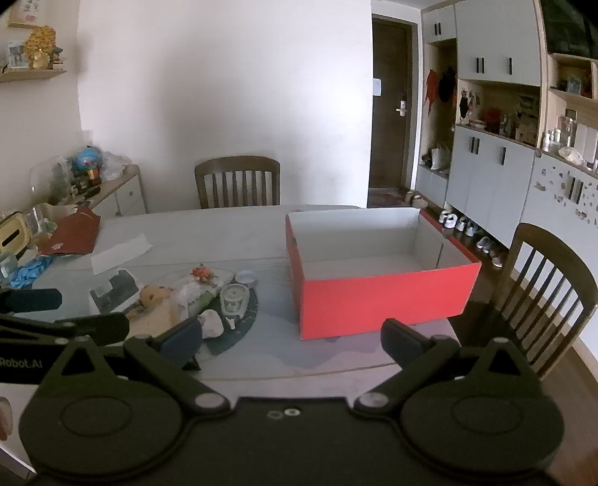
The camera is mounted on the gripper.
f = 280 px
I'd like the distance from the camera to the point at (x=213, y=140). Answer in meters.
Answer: 1.34 meters.
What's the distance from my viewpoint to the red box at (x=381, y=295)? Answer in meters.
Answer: 0.36 meters.
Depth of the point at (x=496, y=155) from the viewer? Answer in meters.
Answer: 1.68 meters.
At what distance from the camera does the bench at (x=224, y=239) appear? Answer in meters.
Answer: 0.66 meters.
